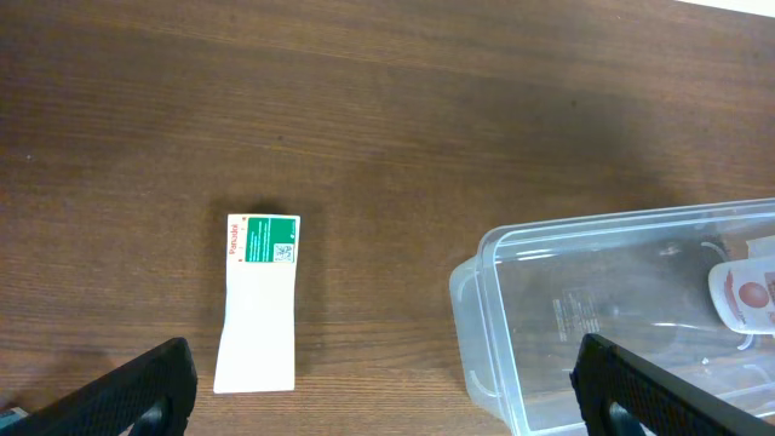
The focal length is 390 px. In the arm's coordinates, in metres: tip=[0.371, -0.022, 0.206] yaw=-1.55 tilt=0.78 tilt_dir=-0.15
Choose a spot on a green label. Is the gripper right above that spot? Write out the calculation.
Green label: pixel (270, 246)
Spot straight below the gripper: (338, 347)
Gap right in the image ≈ -0.053 m
Gap up in the image ≈ 0.068 m
Image right, in the arm's axes = (cos(yaw), sin(yaw)) = (cos(-1.55), sin(-1.55)) = (0.021, -1.000)
Image up, in the arm's axes = (-sin(yaw), cos(yaw)) = (1.000, 0.021)
Move = gap right * image right + gap up * image up = -0.053 * (0.021, -1.000) + 0.068 * (1.000, 0.021) = (0.067, 0.054) m
Target = tip + move = (0.371, -0.022) + (0.067, 0.054) = (0.438, 0.032) m
Distance to move = sqrt(0.067^2 + 0.054^2) = 0.086 m
Lined up (within 0.02 m)? 0.086 >= 0.02, so no
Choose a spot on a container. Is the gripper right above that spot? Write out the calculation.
Container: pixel (563, 279)
Spot straight below the gripper: (338, 347)
Gap right in the image ≈ 0.194 m
Gap up in the image ≈ 0.058 m
Image right, in the arm's axes = (cos(yaw), sin(yaw)) = (cos(-1.55), sin(-1.55)) = (0.021, -1.000)
Image up, in the arm's axes = (-sin(yaw), cos(yaw)) = (1.000, 0.021)
Move = gap right * image right + gap up * image up = 0.194 * (0.021, -1.000) + 0.058 * (1.000, 0.021) = (0.062, -0.193) m
Target = tip + move = (0.371, -0.022) + (0.062, -0.193) = (0.433, -0.215) m
Distance to move = sqrt(0.062^2 + (-0.193)^2) = 0.203 m
Lined up (within 0.02 m)? 0.203 >= 0.02, so no
